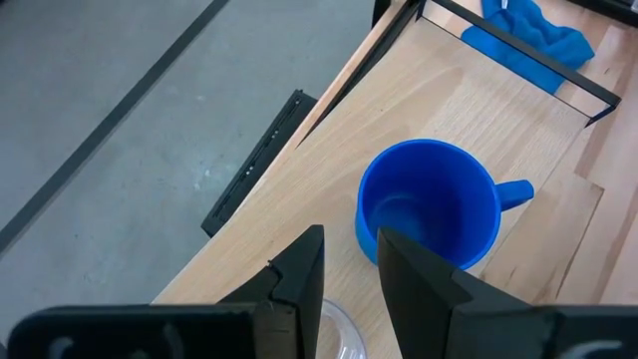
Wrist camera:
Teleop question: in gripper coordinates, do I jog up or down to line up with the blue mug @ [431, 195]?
Down
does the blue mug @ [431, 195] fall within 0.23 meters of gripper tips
Yep
